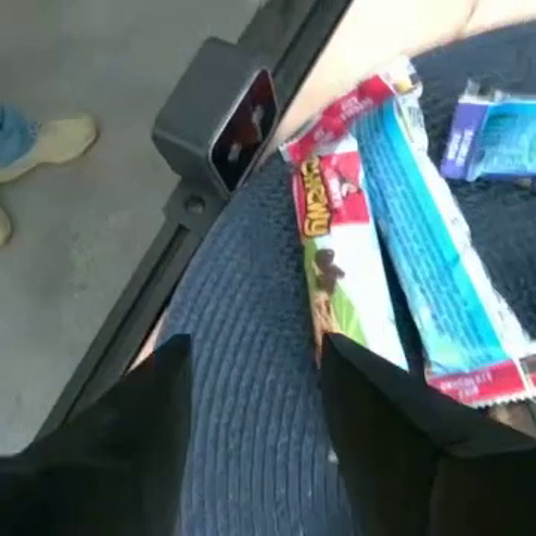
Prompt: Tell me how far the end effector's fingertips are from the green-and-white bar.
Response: About 3.2 inches.

